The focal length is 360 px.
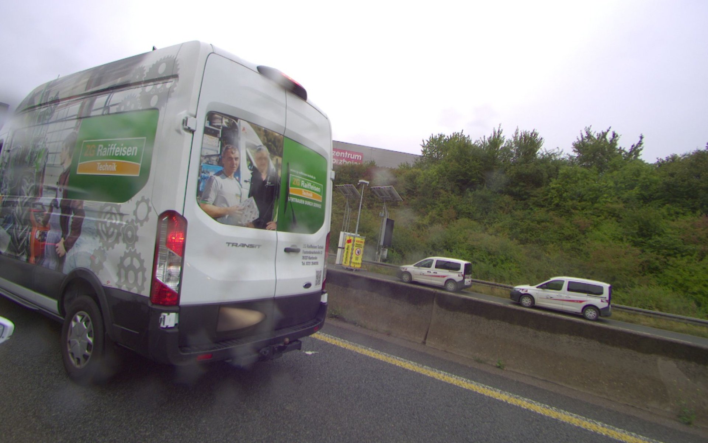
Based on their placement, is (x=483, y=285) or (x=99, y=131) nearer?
(x=99, y=131)

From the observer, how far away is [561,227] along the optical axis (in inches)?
1122

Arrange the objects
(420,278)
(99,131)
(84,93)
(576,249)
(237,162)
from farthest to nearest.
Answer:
(576,249) > (420,278) > (84,93) > (99,131) > (237,162)

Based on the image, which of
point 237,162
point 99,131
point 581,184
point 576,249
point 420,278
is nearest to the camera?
point 237,162

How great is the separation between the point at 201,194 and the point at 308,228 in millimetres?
1141

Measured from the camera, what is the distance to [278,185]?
3.05 m

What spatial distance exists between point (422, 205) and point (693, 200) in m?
20.2

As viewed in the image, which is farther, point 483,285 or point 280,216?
point 483,285

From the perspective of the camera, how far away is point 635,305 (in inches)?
779

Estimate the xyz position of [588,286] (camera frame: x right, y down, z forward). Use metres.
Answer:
(11.00, 2.51, 17.22)

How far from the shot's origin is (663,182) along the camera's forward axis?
25657mm

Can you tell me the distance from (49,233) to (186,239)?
1707 millimetres

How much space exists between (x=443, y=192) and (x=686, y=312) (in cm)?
1949

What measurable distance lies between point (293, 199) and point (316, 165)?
1.51ft

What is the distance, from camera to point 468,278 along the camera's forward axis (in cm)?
2049

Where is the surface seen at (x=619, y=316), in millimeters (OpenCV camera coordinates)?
(13574, 4190, 18732)

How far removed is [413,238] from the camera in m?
31.1

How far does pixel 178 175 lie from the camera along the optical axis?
248 cm

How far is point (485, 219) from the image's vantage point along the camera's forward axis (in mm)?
32047

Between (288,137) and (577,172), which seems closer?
(288,137)

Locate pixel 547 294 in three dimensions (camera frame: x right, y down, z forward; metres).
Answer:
(9.49, 3.01, 18.00)

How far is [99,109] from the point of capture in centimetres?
310

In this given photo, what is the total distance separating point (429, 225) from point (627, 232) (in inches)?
583
